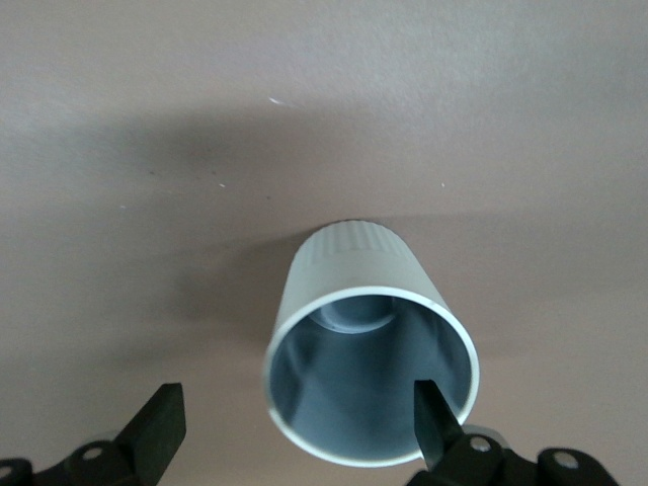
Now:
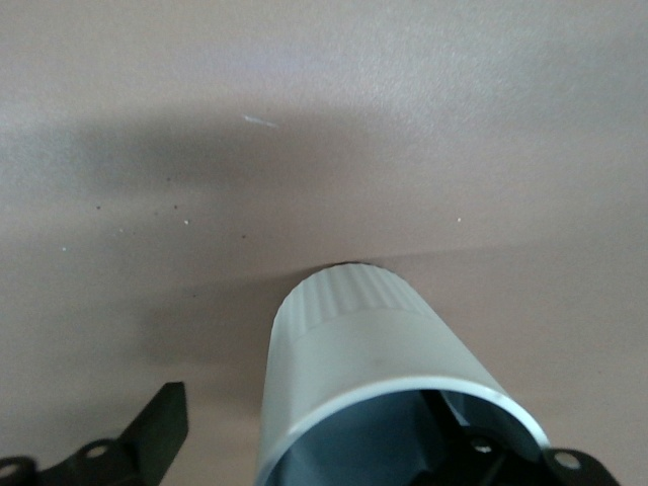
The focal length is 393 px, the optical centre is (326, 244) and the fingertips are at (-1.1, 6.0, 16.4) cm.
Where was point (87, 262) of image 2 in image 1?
[141, 218]
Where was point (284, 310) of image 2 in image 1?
[299, 256]
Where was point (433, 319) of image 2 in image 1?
[408, 260]
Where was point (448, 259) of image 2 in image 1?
[434, 218]
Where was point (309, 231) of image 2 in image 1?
[320, 193]
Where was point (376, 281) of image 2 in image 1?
[369, 233]
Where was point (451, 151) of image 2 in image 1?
[436, 129]
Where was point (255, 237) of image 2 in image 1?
[277, 198]
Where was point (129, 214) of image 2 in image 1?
[176, 178]
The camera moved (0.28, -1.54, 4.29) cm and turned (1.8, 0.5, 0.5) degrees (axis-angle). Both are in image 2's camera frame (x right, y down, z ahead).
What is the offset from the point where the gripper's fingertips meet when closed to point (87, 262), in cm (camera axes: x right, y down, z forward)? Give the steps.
In image 1: (141, 218)
Lens distortion: small
Without the rotation = (141, 218) rotated by (-1.8, -0.5, -0.5) degrees = (137, 232)
Disparity in x = 137 - 87 = 50 px
Pixels from centre = 137 - 326 = -189 px
Depth = (focal length * move right - pixels from centre * move ahead) / disparity = (393 * 0.28 - (-189) * 4.29) / 50 = (110.04 - (-810.81)) / 50 = 920.85 / 50 = 18.4 cm
Right of the camera = (x - centre x) * depth / focal length = (87 - 326) * 18.4 / 393 = -11.2 cm
Down from the camera = (y - centre y) * depth / focal length = (262 - 244) * 18.4 / 393 = 0.8 cm
Offset = (right, down, depth) - fingertips = (-11.2, 0.8, 18.4) - (-1.1, 6.0, 16.4) = (-10.1, -5.2, 2.0) cm
Would closing now pinch that exact spot? no
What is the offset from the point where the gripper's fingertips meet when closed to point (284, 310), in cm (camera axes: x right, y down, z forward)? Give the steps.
In image 1: (299, 256)
Lens distortion: small
Without the rotation = (299, 256) rotated by (-1.8, -0.5, -0.5) degrees = (296, 269)
Disparity in y = 269 - 310 = -41 px
Pixels from centre = 269 - 244 = 25 px
Depth = (focal length * move down - pixels from centre * move ahead) / disparity = (393 * (-1.54) - 25 * 4.29) / (-41) = (-605.22 - 107.25) / (-41) = -712.47 / (-41) = 17.4 cm
Right of the camera = (x - centre x) * depth / focal length = (284 - 326) * 17.4 / 393 = -1.9 cm
Down from the camera = (y - centre y) * depth / focal length = (310 - 244) * 17.4 / 393 = 2.9 cm
Offset = (right, down, depth) - fingertips = (-1.9, 2.9, 17.4) - (-1.1, 6.0, 16.4) = (-0.8, -3.1, 1.0) cm
Would closing now pinch that exact spot? no
